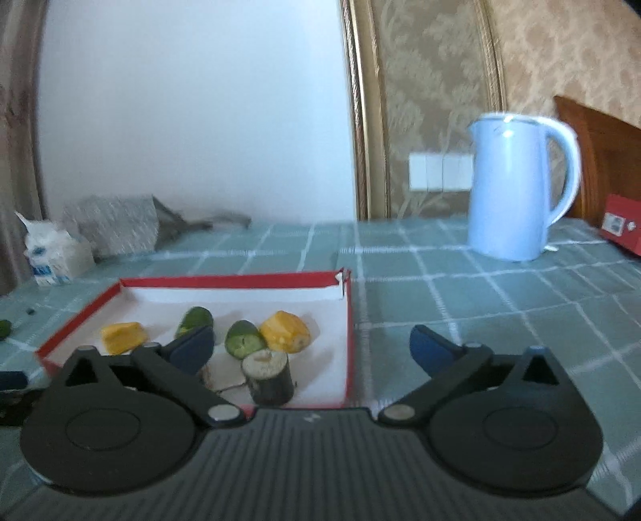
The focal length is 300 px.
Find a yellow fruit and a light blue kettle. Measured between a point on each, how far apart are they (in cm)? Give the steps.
Yellow fruit: at (285, 333), depth ≈ 25.2 cm
Light blue kettle: at (510, 214), depth ≈ 38.3 cm
Difference in the image plane ≈ 35.4 cm
Depth difference = 38.3 − 25.2 = 13.1 cm
Total distance = √(difference in the image plane² + depth difference²) = √(35.4² + 13.1²) = 37.7 cm
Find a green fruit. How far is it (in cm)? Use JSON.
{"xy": [243, 339], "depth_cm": 24.4}
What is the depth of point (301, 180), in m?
0.782
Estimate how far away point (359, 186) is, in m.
0.680
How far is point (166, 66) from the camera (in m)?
0.687
